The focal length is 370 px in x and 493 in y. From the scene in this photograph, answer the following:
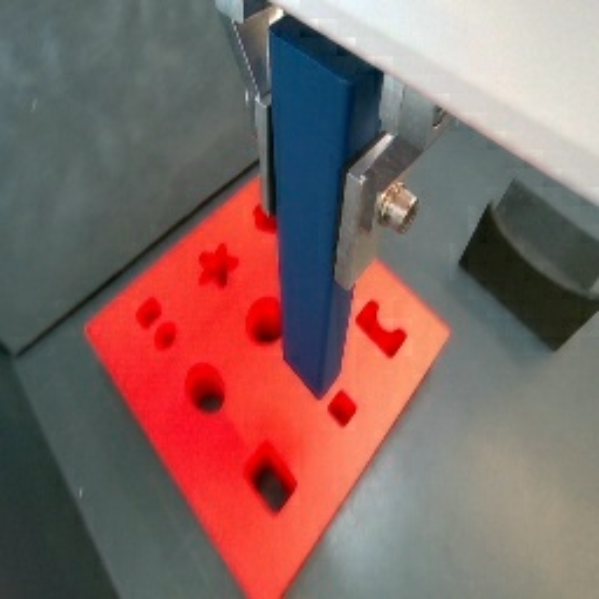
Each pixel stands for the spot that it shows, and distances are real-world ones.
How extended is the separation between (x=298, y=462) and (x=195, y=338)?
0.384 feet

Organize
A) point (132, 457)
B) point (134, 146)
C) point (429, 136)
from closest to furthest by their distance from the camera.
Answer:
point (429, 136) < point (132, 457) < point (134, 146)

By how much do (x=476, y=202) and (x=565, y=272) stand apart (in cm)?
11.5

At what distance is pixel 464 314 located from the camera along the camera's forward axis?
0.392 metres

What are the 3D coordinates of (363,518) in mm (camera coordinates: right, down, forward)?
(59, 135, 304)

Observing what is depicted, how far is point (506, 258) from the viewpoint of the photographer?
37.1cm

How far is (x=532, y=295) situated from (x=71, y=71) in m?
0.487

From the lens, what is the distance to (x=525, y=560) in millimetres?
295

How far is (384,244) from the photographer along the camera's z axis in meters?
0.429

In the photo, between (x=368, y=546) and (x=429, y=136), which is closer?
(x=429, y=136)

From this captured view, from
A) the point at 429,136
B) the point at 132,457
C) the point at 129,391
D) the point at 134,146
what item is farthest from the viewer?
the point at 134,146

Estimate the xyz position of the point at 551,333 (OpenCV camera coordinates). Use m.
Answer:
(0.263, 0.024, 0.370)

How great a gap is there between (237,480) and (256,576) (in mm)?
49

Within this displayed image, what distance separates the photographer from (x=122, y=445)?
1.055 feet

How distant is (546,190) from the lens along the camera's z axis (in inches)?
18.74

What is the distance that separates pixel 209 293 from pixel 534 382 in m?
0.324

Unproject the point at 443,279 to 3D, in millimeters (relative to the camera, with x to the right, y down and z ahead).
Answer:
(169, -19, 410)

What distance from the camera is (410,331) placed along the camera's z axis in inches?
12.74

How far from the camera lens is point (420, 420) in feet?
1.118

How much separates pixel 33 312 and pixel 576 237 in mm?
573

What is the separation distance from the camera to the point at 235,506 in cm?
25.9

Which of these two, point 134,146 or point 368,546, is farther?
point 134,146

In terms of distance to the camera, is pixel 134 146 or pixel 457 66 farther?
pixel 134 146
